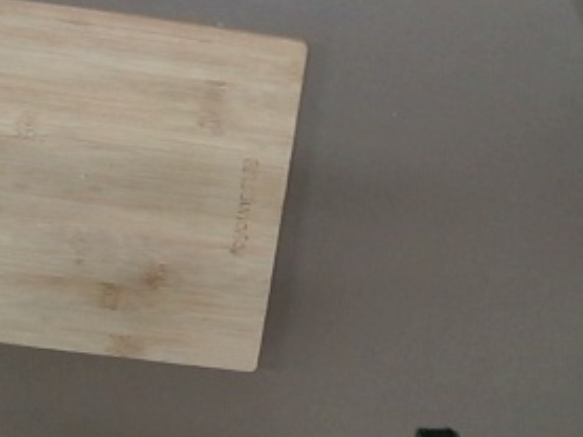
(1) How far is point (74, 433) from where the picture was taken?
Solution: 23.9 in, roughly.
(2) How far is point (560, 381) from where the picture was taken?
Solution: 25.1 in, roughly.
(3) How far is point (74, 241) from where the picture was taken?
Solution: 21.9 in, roughly.
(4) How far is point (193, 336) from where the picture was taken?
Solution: 23.0 in, roughly.
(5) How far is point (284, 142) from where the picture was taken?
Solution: 21.8 in, roughly.
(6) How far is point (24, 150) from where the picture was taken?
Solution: 21.0 in, roughly.
